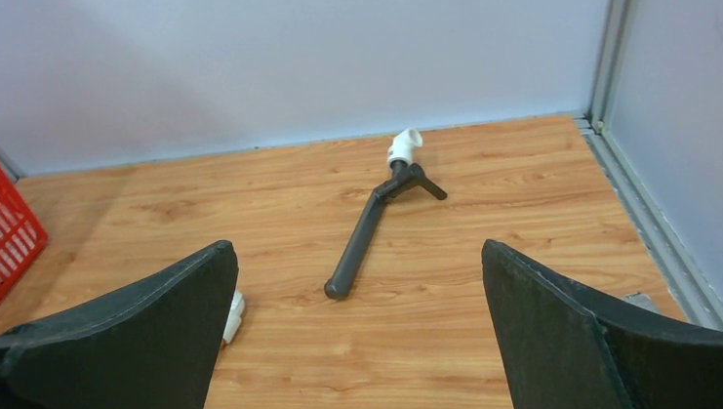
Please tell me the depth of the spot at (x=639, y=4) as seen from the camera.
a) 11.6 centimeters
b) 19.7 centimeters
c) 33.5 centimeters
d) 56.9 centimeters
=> d) 56.9 centimeters
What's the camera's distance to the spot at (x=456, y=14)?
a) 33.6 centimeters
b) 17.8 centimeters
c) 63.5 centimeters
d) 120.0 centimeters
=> c) 63.5 centimeters
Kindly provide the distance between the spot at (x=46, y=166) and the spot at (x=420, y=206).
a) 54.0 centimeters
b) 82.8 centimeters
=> b) 82.8 centimeters
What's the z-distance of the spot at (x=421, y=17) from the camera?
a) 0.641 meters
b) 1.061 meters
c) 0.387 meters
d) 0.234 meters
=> a) 0.641 meters
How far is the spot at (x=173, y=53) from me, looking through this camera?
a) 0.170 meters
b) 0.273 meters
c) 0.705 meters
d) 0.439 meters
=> c) 0.705 meters
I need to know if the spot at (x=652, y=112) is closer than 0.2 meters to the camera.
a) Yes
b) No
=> b) No
